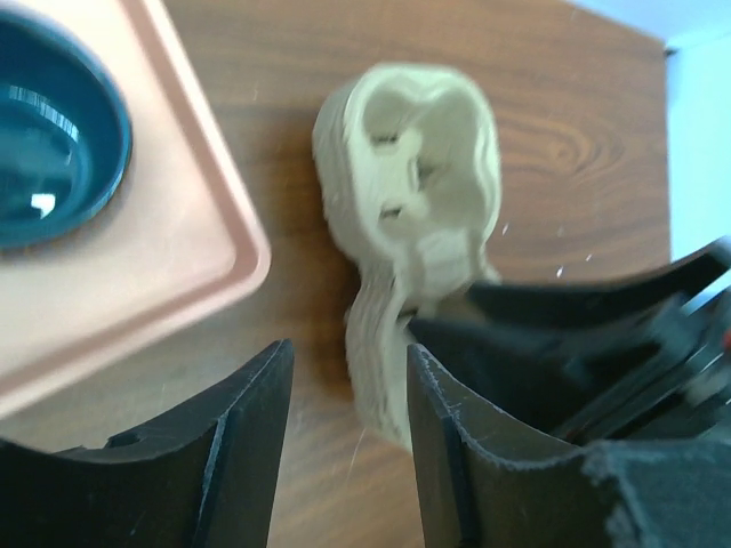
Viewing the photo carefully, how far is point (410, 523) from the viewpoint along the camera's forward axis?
13.33 inches

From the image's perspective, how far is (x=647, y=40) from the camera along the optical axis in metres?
0.549

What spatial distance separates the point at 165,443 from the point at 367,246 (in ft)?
0.553

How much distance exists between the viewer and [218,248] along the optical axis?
9.20 inches

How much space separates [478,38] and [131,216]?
309mm

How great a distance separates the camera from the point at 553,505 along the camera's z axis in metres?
0.041

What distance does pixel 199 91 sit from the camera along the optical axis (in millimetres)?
205

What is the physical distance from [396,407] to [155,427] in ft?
0.589

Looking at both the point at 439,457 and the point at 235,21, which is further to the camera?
the point at 235,21

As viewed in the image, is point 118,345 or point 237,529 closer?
point 237,529

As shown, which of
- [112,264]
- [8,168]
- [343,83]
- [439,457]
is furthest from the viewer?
[343,83]

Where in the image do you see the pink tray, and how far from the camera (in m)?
[171, 240], 0.220 m

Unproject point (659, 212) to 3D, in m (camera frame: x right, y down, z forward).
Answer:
(0.377, -0.085, 0.579)

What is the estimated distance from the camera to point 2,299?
0.183 metres

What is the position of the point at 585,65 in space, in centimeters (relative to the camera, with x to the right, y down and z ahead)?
(22.5, -22.5, 46.6)

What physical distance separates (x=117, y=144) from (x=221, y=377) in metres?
0.141

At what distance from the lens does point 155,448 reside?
0.066 metres

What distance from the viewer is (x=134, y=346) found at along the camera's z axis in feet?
0.636
